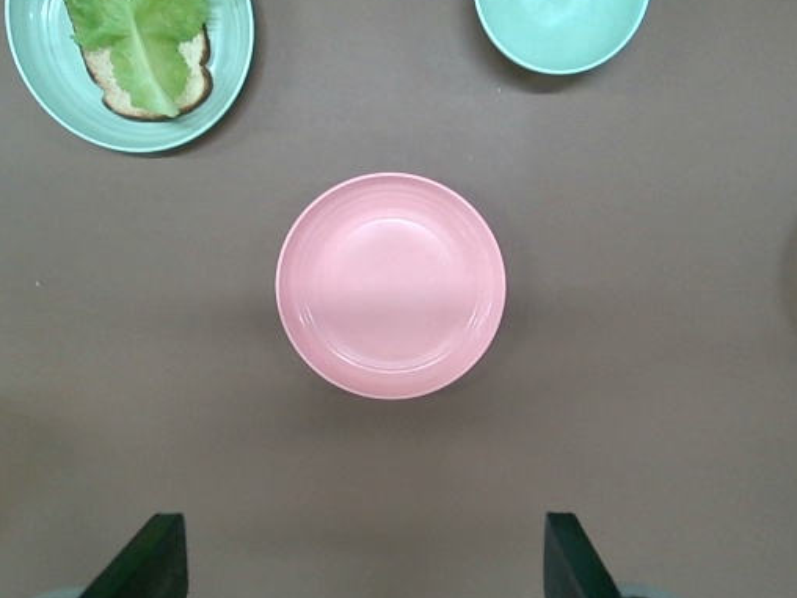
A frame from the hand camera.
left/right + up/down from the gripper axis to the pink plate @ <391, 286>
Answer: Left by 0.1 in and up by 1.5 in
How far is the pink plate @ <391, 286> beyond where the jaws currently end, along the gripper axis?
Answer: Around 15.1 in
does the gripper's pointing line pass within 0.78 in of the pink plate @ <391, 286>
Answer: No
